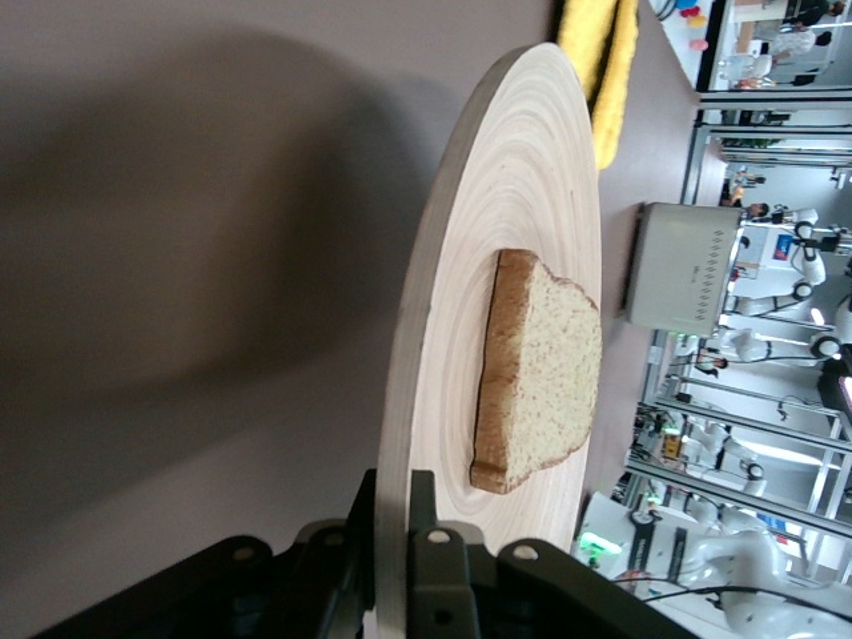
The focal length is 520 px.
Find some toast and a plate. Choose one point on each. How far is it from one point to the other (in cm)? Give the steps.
Toast: at (539, 365), depth ≈ 25.6 cm
Plate: at (519, 172), depth ≈ 23.7 cm
Gap across the image ≈ 9.1 cm
Depth gap = 25.6 − 23.7 = 1.9 cm
Distance = √(gap across the image² + depth gap²) = √(9.1² + 1.9²) = 9.3 cm
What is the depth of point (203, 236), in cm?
18.9
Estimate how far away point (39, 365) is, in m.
0.15
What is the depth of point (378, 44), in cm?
25.2
